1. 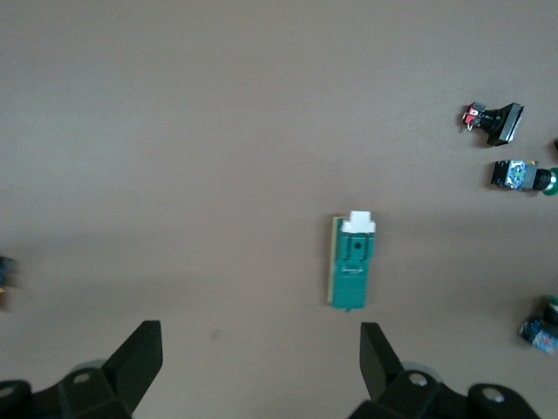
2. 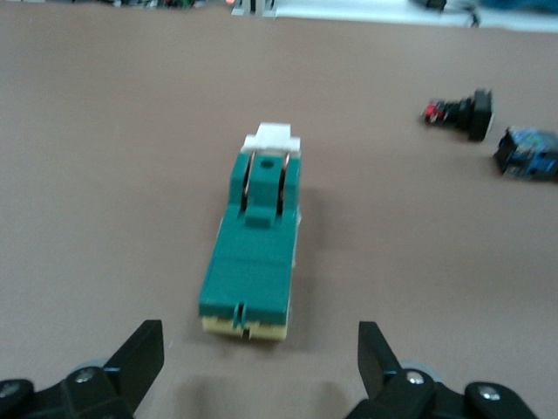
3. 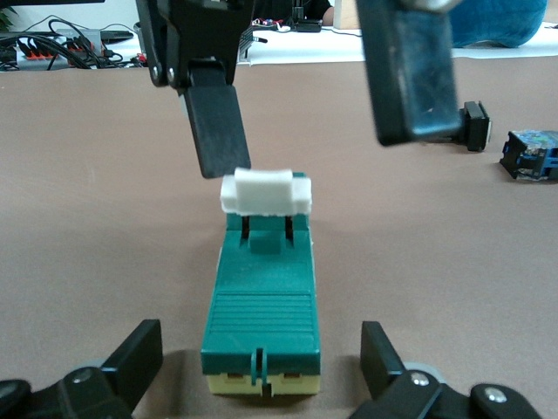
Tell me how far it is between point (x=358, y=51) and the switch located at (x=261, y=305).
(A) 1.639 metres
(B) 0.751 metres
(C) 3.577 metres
(B) 0.751 metres
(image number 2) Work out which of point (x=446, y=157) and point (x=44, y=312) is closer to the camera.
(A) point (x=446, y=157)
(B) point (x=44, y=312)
(B) point (x=44, y=312)
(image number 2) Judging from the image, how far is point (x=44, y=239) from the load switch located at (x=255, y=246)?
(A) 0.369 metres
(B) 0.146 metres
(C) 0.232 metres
(B) 0.146 metres
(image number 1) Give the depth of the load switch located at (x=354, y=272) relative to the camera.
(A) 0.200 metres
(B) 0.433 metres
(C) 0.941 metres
(B) 0.433 metres
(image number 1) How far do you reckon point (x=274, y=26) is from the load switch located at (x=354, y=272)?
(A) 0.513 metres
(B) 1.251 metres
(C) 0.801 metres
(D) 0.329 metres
(D) 0.329 metres
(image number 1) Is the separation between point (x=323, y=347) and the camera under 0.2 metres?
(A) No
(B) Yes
(A) No
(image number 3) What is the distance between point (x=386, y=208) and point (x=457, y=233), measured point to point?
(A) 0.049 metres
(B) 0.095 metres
(A) 0.049 metres
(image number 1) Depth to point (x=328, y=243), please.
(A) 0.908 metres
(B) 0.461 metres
(B) 0.461 metres
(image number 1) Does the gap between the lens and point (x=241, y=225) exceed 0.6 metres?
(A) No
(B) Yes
(A) No
